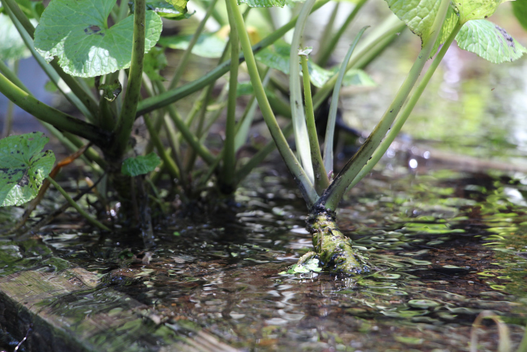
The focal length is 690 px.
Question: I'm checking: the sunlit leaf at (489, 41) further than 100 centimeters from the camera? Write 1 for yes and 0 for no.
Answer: 0

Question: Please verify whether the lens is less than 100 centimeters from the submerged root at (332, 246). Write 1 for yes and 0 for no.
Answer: 1

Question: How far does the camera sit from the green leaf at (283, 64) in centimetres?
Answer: The camera is 91 centimeters from the green leaf at (283, 64).

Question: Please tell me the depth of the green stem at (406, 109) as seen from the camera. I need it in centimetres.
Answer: Estimated at 76 centimeters.

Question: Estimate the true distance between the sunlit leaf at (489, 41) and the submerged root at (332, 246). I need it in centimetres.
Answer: Close to 30 centimeters.

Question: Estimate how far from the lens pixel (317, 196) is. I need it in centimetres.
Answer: Maybe 78 centimeters.

